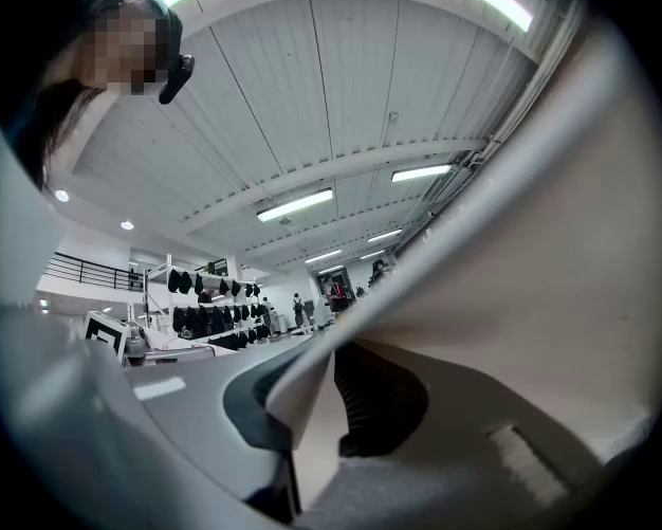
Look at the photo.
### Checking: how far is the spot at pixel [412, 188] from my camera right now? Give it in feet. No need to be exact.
~11 ft

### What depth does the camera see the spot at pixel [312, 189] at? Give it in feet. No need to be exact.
~8 ft

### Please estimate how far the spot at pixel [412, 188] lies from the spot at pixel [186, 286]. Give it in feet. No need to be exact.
~15 ft

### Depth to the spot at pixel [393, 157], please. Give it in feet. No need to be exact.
~7 ft

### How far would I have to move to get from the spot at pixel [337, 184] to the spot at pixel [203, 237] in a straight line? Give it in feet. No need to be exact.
~9 ft

